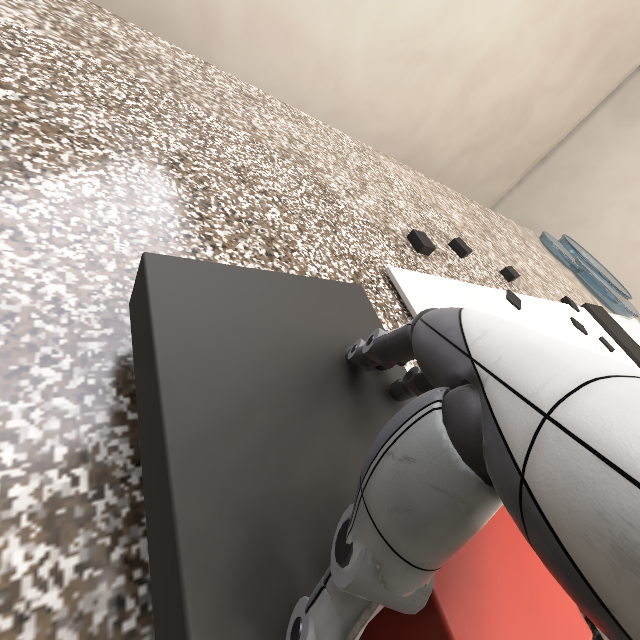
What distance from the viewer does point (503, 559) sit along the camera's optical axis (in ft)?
0.402

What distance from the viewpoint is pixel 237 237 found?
383 mm

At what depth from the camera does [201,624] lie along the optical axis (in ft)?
0.367

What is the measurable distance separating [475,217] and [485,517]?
1258 millimetres

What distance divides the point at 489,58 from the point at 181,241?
87.30 inches

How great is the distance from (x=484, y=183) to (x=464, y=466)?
9.894 ft

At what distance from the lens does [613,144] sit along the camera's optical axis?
2.255 metres

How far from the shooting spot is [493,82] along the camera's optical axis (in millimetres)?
1907

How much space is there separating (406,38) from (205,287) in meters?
1.937

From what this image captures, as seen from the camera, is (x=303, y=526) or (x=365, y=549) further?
(x=303, y=526)

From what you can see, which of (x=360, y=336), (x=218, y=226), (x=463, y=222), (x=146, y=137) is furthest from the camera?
(x=463, y=222)

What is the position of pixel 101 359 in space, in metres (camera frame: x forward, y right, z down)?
(0.224, -0.146, 0.026)

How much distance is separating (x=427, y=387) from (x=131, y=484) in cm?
18.1

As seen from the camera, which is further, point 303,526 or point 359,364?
point 359,364

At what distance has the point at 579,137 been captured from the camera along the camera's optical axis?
2407mm

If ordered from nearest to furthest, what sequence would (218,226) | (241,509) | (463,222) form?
(241,509)
(218,226)
(463,222)

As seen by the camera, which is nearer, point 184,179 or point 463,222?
point 184,179

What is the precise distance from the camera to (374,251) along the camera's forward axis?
0.555 meters

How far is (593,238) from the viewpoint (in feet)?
7.609

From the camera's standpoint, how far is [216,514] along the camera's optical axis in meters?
0.134

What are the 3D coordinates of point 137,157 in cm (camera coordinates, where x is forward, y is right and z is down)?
(37.5, -20.4, -18.2)

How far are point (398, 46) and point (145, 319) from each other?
1.961 m

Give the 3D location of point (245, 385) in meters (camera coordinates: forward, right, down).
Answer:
(0.177, -0.039, 0.035)
